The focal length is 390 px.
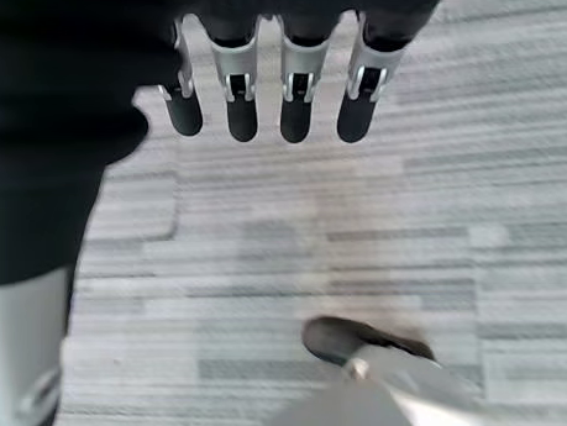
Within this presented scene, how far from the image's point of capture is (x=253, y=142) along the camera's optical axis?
58.0 cm

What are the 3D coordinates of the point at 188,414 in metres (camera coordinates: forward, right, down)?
(0.565, -0.138, 0.291)

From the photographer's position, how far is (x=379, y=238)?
1.862ft

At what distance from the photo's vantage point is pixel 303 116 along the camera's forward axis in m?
0.205

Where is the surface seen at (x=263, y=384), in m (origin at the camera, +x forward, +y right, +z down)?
(0.561, -0.029, 0.243)

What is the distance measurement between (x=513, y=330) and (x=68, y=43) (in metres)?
0.627

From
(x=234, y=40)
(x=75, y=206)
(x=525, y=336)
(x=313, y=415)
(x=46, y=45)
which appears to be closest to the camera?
(x=46, y=45)

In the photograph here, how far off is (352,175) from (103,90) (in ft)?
1.682

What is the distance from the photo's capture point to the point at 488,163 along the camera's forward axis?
56.5cm

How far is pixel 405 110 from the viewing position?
0.573 metres

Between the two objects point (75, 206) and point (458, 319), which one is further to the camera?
point (458, 319)

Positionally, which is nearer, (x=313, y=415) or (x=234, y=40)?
(x=234, y=40)

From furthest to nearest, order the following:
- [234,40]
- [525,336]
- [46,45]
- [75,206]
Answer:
[525,336], [234,40], [75,206], [46,45]

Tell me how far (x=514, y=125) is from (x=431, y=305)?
0.275m

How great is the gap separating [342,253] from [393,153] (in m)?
0.160

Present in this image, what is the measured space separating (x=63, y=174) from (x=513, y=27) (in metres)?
0.670

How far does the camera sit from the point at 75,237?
0.091 meters

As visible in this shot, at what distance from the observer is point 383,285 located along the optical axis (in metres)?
0.566

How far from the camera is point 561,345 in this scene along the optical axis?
21.61 inches

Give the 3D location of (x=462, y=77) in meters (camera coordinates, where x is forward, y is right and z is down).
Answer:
(0.572, 0.253, -0.194)

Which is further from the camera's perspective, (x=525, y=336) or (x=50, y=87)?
(x=525, y=336)

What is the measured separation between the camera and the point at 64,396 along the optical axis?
57.8cm

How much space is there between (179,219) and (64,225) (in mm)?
508
